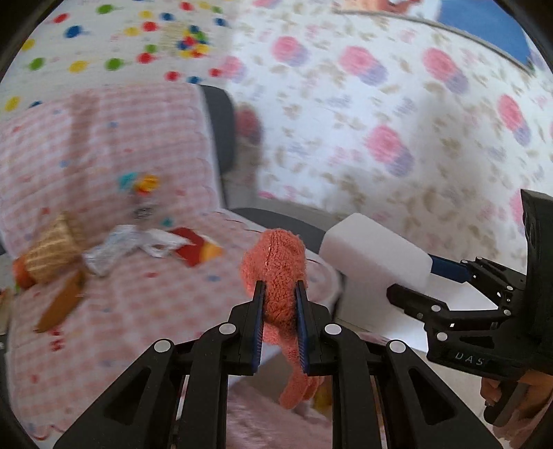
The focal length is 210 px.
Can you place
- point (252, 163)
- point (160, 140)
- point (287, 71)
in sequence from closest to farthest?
point (160, 140), point (287, 71), point (252, 163)

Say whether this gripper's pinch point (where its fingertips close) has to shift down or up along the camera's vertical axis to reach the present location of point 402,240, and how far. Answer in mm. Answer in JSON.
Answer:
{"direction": "up", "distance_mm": 30}

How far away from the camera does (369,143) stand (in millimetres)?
528

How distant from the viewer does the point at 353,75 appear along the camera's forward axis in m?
0.463

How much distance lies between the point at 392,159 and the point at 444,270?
45.5cm

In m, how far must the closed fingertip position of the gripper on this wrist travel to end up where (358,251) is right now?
0.080

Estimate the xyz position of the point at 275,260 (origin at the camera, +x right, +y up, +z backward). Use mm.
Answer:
(-2, -14, -124)

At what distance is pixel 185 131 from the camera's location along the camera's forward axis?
42.6 cm

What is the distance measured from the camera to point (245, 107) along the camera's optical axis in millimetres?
690

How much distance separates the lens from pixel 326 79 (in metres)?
0.511

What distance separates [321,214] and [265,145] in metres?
0.313

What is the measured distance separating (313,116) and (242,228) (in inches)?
16.50

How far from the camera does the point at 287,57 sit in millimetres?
533

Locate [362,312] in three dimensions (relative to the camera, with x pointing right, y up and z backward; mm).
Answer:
(328, -296, -747)

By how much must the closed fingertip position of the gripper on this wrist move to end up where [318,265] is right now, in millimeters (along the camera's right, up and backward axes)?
(68, -15, -220)

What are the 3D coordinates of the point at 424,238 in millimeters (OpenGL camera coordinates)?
(438, -8, -529)

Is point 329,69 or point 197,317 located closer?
point 197,317

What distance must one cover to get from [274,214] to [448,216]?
0.500m

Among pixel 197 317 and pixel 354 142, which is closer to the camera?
pixel 197 317

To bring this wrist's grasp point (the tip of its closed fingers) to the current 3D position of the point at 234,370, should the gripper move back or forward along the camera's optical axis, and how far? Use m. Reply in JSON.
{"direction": "back", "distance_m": 0.069}

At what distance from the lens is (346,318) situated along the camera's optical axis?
0.800m

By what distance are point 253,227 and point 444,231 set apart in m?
0.542

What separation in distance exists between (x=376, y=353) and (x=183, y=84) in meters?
0.611

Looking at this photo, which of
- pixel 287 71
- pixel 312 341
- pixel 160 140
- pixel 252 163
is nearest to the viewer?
pixel 312 341

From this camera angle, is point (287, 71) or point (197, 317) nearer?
point (197, 317)

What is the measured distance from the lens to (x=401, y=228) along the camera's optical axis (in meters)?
0.564

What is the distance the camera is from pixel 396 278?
148 mm
